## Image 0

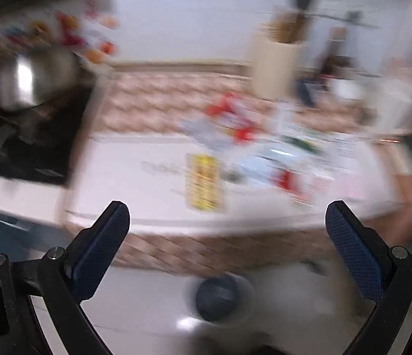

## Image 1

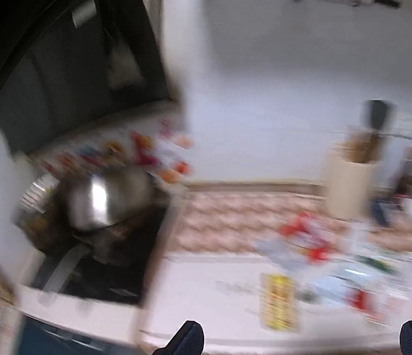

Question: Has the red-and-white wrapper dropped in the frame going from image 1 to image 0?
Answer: No

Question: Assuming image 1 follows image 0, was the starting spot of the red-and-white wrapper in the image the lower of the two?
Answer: No

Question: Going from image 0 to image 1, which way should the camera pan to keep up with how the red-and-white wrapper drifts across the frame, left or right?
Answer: Right

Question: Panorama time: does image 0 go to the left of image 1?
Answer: No

